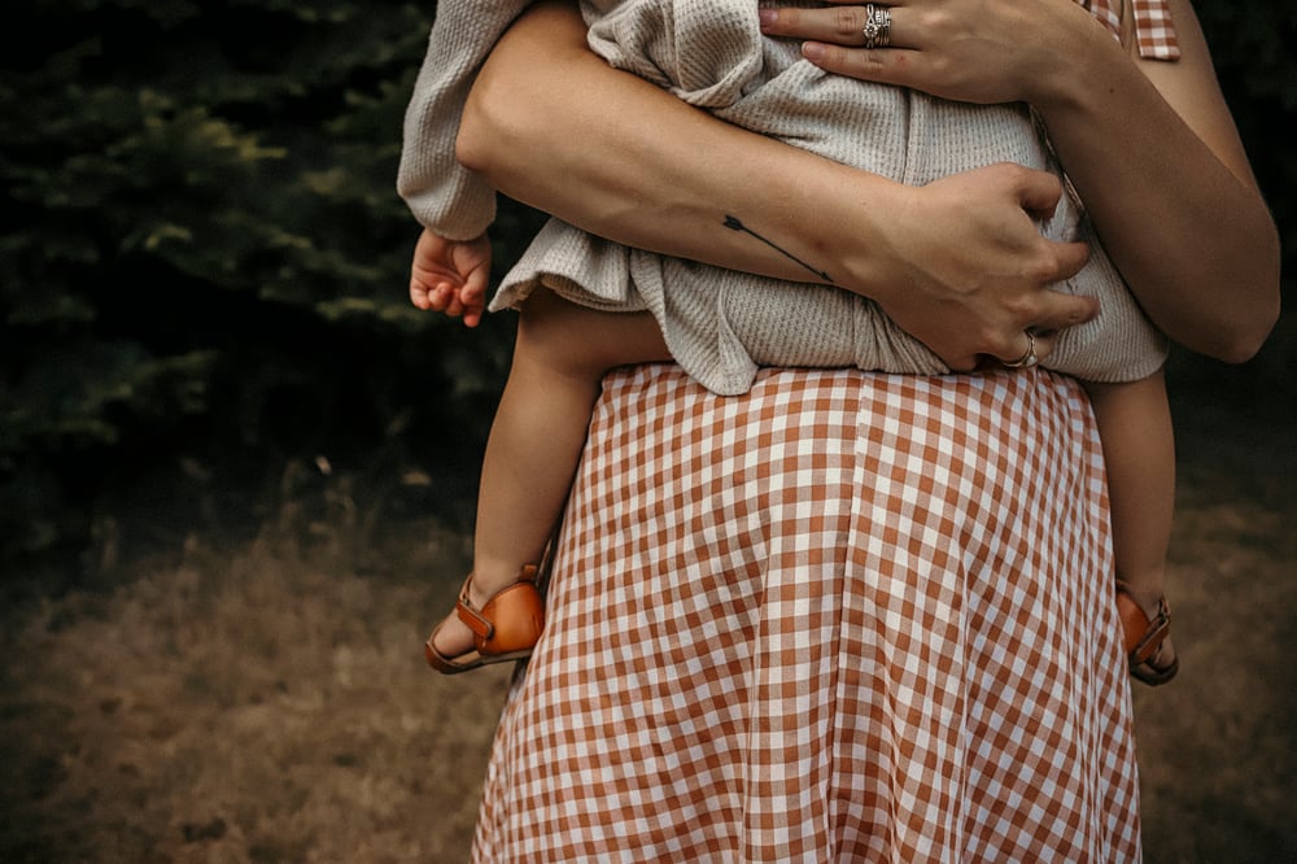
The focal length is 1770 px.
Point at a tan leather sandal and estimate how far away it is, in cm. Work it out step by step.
Location: (494, 625)
Edges: (436, 670), (540, 592)
Apparent size = sqrt((540 - 436)^2 + (670 - 592)^2) = 130 px
True size ≈ 7.6 cm
Distance from the camera = focal length * true size / apparent size = 1770 * 7.6 / 130 = 103.5 cm
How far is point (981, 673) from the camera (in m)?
0.87
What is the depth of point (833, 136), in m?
0.86
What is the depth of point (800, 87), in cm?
84.2
